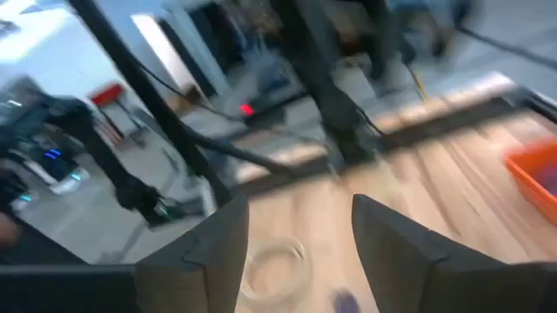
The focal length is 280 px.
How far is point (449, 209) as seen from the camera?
1.549 ft

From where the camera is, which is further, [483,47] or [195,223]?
[483,47]

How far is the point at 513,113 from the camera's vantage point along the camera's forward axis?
1.892 ft

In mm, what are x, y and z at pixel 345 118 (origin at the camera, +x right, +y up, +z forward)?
(153, 87, 621)

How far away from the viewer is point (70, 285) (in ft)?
0.12

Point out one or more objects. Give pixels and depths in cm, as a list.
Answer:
- orange bin (535,169): 41.8 cm

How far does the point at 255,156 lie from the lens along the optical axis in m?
0.69

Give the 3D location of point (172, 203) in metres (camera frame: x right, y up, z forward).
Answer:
(-0.329, -0.142, 0.897)

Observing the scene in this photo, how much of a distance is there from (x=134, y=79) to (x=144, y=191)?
13.96 inches

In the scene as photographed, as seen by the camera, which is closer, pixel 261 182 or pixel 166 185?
pixel 261 182

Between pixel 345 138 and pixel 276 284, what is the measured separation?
0.35 meters

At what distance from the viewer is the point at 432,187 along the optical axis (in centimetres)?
52.4

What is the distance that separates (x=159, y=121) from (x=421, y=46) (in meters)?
0.56

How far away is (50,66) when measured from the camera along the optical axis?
4360mm

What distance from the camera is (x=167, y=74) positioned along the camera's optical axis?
17.556 feet

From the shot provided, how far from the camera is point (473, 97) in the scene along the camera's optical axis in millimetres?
673

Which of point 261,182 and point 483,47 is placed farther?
point 483,47

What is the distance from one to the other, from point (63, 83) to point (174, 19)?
2112 mm
